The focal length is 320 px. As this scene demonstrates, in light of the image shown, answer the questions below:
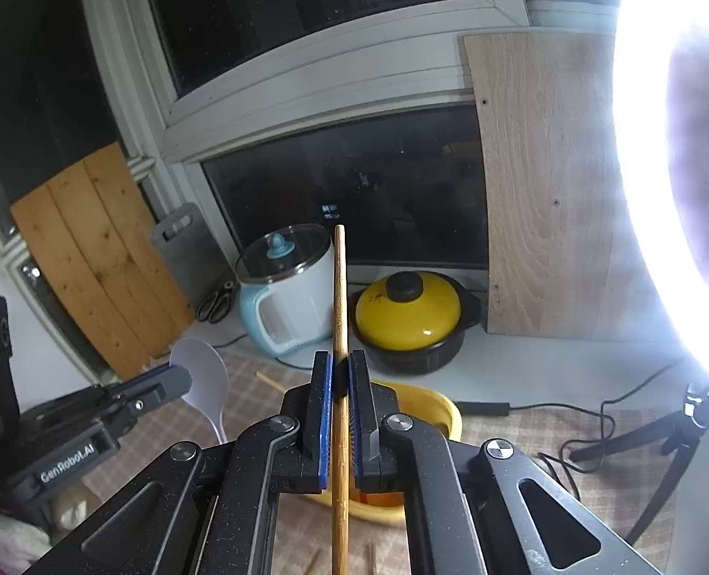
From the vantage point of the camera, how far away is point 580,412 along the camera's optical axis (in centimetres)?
30.5

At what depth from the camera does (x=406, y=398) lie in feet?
0.879

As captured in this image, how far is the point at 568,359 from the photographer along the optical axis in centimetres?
37.5

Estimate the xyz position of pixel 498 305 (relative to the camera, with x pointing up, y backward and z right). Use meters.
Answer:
(-0.027, -0.427, 0.205)

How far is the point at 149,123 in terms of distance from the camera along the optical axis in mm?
529

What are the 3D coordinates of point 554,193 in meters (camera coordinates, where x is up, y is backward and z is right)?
(0.108, -0.315, 0.237)

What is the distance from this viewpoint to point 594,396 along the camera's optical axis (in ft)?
1.032

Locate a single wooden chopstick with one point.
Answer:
(339, 285)

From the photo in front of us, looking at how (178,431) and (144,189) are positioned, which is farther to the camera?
(144,189)

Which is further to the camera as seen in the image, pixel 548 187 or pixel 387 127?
pixel 387 127

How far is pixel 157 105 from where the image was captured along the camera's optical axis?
50.1 cm

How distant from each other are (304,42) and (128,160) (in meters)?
0.474

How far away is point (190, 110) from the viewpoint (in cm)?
49.1

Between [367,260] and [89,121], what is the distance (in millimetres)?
703

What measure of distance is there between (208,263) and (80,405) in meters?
0.625

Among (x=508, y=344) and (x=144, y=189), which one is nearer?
(x=508, y=344)

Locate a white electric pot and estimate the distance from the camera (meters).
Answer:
(288,290), 0.461 meters

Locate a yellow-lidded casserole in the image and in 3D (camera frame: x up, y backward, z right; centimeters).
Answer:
(410, 311), at (-3.0, -39.9, 7.0)

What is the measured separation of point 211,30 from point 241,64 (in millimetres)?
108

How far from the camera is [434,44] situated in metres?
0.295
